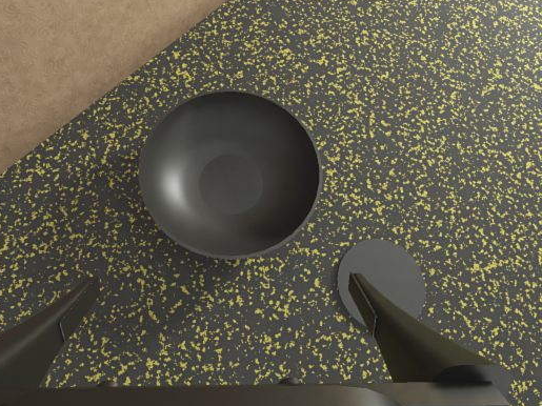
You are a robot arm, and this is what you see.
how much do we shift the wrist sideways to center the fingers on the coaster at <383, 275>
5.9 inches right
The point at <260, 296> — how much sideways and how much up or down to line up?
0.9 inches right; 4.9 inches down
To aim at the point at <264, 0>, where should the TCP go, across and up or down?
1.3 inches right; 7.3 inches up
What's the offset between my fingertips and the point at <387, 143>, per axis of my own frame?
7.0 inches right; 0.3 inches up; 10.7 inches forward
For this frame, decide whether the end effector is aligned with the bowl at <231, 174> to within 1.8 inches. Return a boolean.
true
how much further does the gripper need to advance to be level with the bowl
9.0 inches
